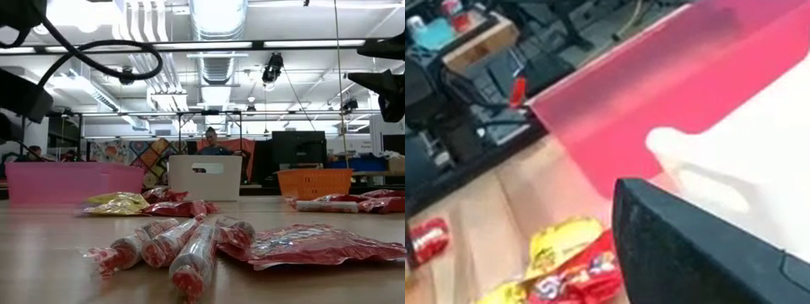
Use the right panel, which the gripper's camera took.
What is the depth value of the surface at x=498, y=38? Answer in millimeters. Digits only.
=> 1502
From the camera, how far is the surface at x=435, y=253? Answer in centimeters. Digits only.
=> 61.9
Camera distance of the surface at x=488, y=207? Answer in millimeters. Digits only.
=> 657
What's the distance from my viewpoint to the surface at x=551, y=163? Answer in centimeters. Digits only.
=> 68.7
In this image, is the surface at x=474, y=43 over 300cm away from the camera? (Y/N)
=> N
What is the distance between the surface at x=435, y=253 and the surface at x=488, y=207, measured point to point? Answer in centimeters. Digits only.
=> 7.8
